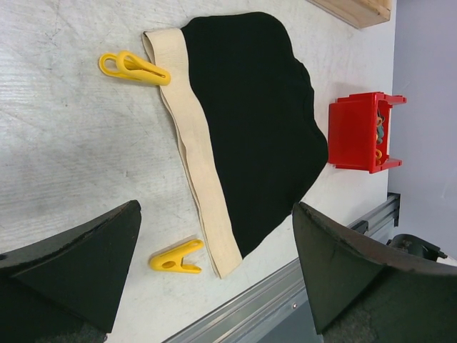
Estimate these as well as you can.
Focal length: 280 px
If the goal is to get the red bin at <354, 149> farther from the photo's vertical midline, should I tap its right or left side?
=> Left
If the robot grabbed at the view's centre and missed the yellow clip at <133, 68>, on which side of the yellow clip at <133, 68> did that attempt land, right or left?
=> Right
Suppose a grasp at the current spot misses the yellow clip at <133, 68>. Seen from the camera, which side of the yellow clip at <133, 68> did the empty grasp land on, right or left?
=> Right
